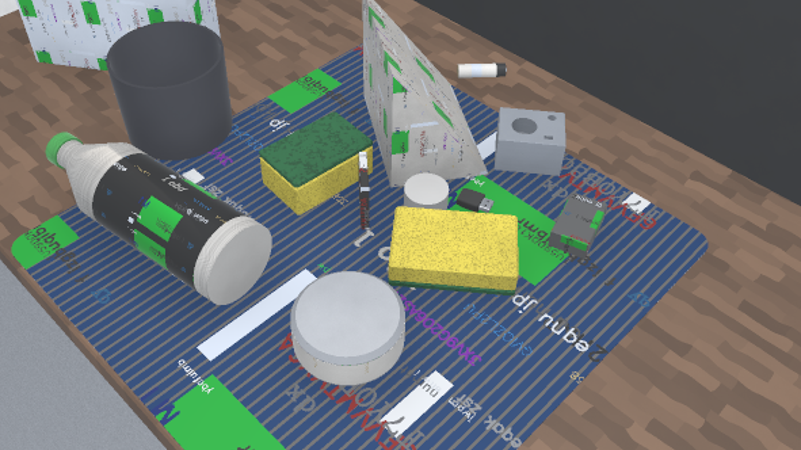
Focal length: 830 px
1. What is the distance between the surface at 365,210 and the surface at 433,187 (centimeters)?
6.7
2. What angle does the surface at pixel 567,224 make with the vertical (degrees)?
90
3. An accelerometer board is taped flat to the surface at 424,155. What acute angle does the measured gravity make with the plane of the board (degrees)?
0
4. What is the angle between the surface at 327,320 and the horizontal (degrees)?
0
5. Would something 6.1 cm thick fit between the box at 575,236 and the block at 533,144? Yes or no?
No.
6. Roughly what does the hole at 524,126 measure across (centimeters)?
2.3
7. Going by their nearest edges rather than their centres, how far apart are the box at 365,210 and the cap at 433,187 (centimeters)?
3.2
